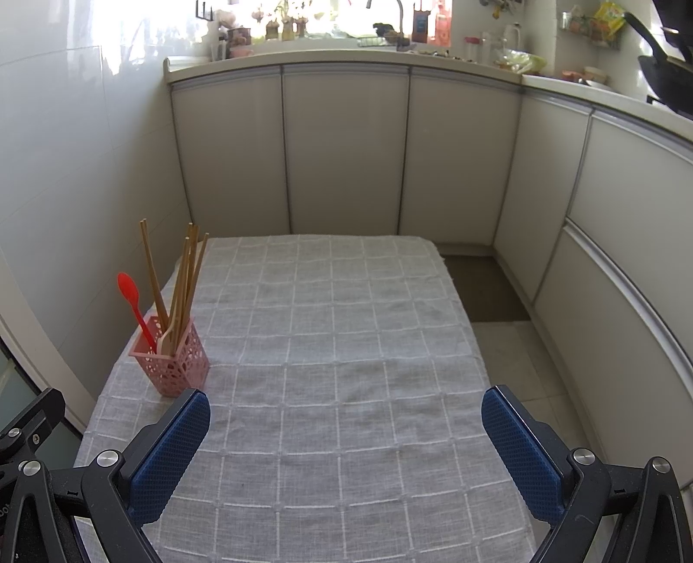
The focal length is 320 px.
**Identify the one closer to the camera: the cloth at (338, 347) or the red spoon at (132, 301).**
That would be the red spoon.

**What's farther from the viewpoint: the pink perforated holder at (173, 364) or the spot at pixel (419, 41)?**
The farther one is the spot at pixel (419, 41).

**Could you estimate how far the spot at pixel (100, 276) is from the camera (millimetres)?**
The camera is 623mm from the spot at pixel (100, 276).

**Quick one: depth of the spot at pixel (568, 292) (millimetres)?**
The spot at pixel (568, 292) sits about 734mm away.

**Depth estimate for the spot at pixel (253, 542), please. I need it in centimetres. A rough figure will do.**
26cm from the camera.

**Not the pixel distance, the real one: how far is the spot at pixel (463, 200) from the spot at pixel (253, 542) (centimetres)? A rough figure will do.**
It comes to 115cm.

